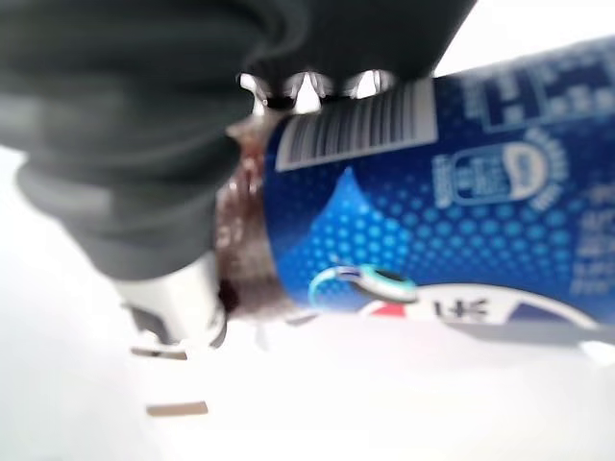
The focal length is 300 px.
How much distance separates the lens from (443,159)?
0.068 m

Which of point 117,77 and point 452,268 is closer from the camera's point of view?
point 117,77

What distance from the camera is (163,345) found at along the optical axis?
9.4 centimetres

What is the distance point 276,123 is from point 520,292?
7.5cm

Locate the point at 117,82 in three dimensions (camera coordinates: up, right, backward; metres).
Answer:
(0.023, -0.025, -0.044)

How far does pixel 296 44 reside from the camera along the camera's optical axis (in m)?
0.068

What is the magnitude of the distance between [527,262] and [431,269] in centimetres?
1.9

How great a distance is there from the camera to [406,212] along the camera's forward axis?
71mm

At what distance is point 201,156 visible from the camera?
56mm

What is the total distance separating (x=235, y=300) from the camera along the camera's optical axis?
9.6 cm

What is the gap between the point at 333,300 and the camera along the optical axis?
0.087 m

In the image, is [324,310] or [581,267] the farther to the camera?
[324,310]

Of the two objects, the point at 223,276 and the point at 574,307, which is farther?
the point at 223,276

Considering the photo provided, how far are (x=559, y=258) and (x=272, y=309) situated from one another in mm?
74

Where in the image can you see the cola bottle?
(460, 193)

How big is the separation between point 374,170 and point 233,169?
1.37 inches

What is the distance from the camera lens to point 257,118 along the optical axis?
0.305 ft

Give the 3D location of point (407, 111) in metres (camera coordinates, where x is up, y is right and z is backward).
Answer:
(0.032, 0.028, -0.074)
